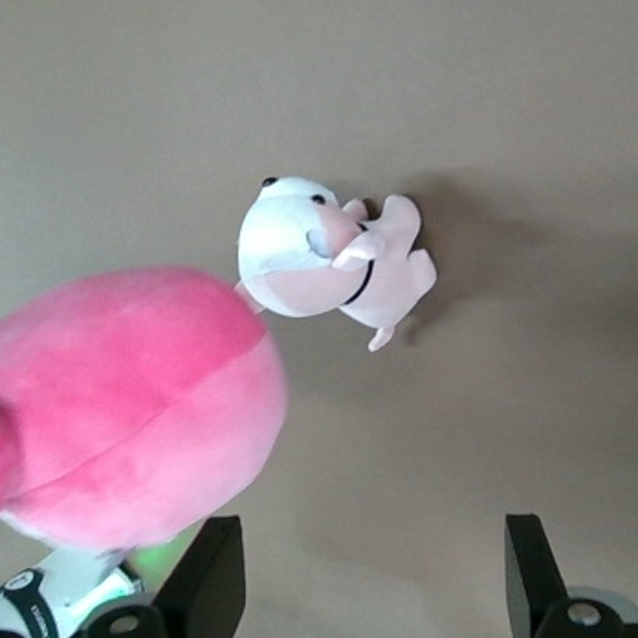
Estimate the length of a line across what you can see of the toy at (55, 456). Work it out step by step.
Actual size ~ 13.5 cm
Edges: (50, 292), (59, 545)
Size in pixels = sqrt((59 - 50)**2 + (545 - 292)**2) = 253 px
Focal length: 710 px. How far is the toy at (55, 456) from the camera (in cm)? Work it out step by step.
Distance = focal length * actual size / size in pixels = 710 * 13.5 / 253 = 37.9 cm
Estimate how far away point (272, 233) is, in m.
0.54
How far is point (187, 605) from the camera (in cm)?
12.2
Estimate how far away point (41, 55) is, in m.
0.88
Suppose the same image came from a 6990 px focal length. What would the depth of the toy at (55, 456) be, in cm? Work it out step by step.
Distance = focal length * actual size / size in pixels = 6990 * 13.5 / 253 = 373.0 cm
